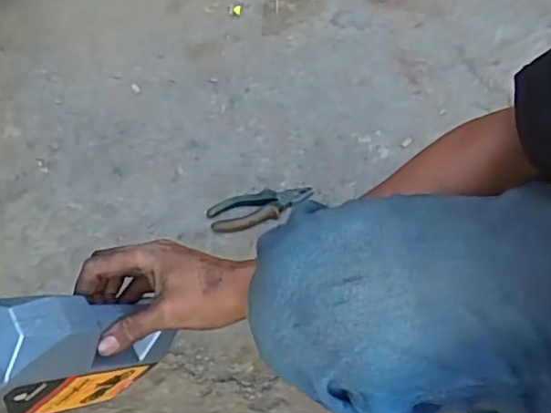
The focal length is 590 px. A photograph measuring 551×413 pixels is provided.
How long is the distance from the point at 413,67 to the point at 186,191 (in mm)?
450

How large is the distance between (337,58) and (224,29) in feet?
0.775

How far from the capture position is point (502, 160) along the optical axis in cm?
48.2

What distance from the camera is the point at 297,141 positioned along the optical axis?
943 millimetres

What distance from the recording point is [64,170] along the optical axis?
93.6 cm

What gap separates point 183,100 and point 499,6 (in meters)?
0.577

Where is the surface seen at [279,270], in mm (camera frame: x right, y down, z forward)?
(2, 33, 309)

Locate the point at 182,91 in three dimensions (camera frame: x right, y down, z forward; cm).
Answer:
(-16.3, -20.2, 103.5)

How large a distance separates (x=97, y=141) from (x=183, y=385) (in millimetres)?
451

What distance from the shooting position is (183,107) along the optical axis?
1.010 metres

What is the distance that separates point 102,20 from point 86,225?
485mm

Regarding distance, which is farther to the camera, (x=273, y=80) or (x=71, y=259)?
(x=273, y=80)

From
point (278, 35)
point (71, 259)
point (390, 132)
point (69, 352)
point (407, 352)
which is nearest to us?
point (407, 352)

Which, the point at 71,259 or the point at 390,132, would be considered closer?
the point at 71,259

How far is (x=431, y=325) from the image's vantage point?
0.951ft

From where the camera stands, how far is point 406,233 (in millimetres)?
306

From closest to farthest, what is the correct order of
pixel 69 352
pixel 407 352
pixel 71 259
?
pixel 407 352 → pixel 69 352 → pixel 71 259

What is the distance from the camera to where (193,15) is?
1160 mm

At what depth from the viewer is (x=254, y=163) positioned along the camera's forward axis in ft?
3.005

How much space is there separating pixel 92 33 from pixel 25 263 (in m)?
0.508

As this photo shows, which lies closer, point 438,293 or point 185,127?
point 438,293

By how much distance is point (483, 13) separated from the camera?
1059 mm

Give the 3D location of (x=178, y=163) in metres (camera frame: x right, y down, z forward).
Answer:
(-0.153, -0.067, 0.928)
